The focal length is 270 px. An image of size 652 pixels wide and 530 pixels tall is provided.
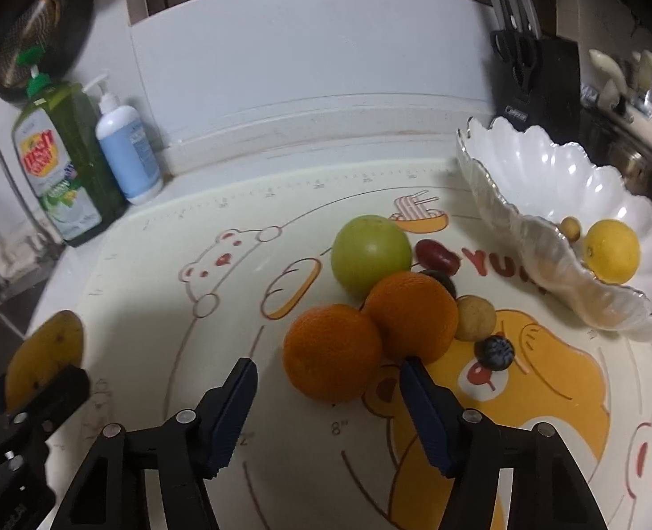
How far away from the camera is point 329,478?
0.323 ft

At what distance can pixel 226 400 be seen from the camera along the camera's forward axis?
0.263 feet

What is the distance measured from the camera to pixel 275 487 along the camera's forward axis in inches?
3.77

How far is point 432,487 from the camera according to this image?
0.292 ft

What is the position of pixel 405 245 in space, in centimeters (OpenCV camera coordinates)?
(4.4, -1.1, 14.8)

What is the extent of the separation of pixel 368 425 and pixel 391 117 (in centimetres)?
38.2

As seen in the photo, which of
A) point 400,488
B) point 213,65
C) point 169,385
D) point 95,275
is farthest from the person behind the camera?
point 213,65

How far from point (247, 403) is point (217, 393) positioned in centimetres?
1.6

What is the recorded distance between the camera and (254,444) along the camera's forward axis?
112 millimetres

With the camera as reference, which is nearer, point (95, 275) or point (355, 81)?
point (95, 275)

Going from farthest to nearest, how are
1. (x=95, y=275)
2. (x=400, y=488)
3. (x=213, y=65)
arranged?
(x=213, y=65) > (x=95, y=275) > (x=400, y=488)

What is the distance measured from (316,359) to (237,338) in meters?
0.07

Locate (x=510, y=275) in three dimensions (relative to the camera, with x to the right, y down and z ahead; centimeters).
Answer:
(13.8, 0.5, 17.3)

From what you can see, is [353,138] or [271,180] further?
[353,138]

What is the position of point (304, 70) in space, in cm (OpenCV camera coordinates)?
(-2.8, -25.8, 29.6)

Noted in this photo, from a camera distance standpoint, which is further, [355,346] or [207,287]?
[207,287]

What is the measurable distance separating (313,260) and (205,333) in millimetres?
90

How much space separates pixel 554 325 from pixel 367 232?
14.8 centimetres

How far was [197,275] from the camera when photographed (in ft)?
0.65

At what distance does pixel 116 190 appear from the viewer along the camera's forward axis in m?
0.28

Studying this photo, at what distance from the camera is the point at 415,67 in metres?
0.31

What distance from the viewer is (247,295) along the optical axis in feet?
0.59

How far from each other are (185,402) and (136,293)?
0.373 ft
